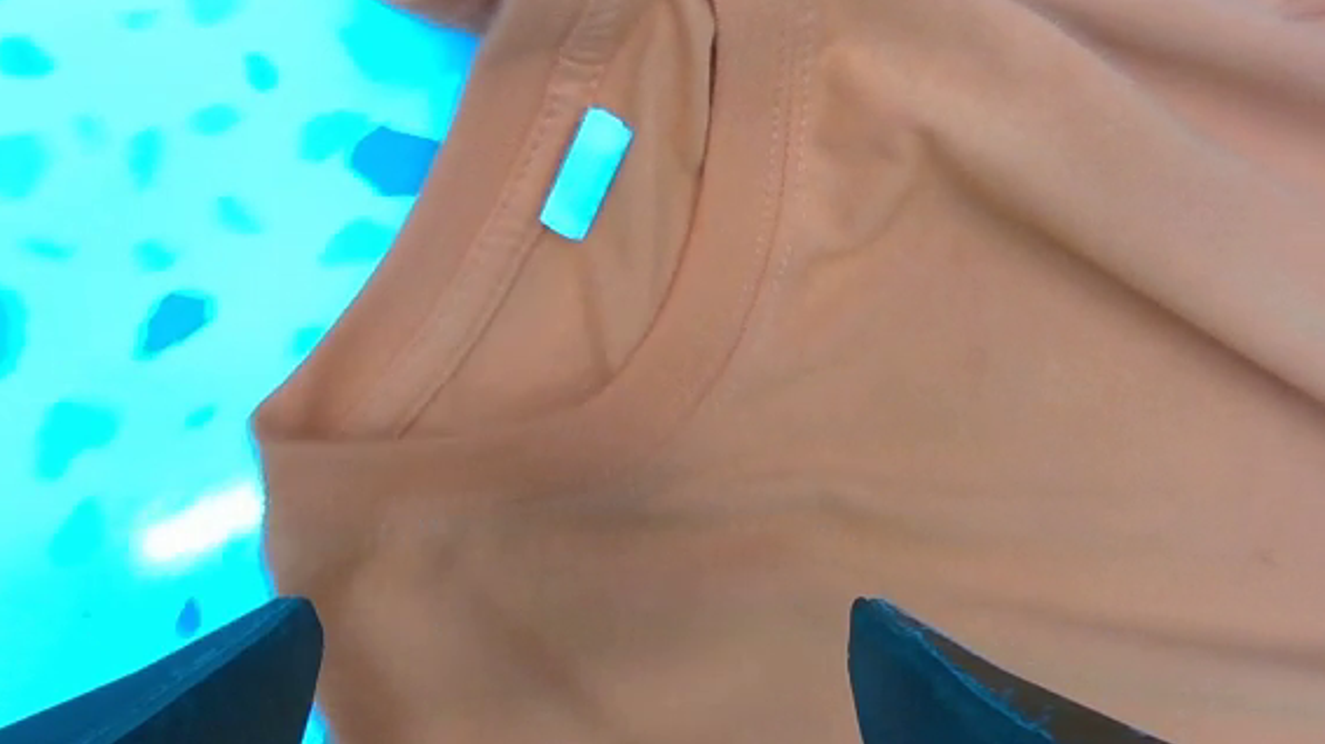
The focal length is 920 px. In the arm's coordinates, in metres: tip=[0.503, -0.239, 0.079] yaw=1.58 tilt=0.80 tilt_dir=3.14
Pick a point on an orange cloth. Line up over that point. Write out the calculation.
Orange cloth: at (956, 312)
Going straight down, the gripper lands at: (586, 561)
Error right in the image: about 0.086 m
Error up in the image: about 0.058 m
Image right, in the arm's axes = (cos(yaw), sin(yaw)) = (cos(1.58), sin(1.58)) = (-0.009, 1.000)
Image up, in the arm's axes = (-sin(yaw), cos(yaw)) = (-1.000, -0.009)
Move = error right * image right + error up * image up = 0.086 * (-0.009, 1.000) + 0.058 * (-1.000, -0.009) = (-0.059, 0.085) m
New position = tip + move = (0.503, -0.239) + (-0.059, 0.085) = (0.444, -0.154) m
Length of the move = sqrt((-0.059)^2 + 0.085^2) = 0.103 m
Lined up before the move (within 0.02 m)? 0.103 >= 0.02, so no
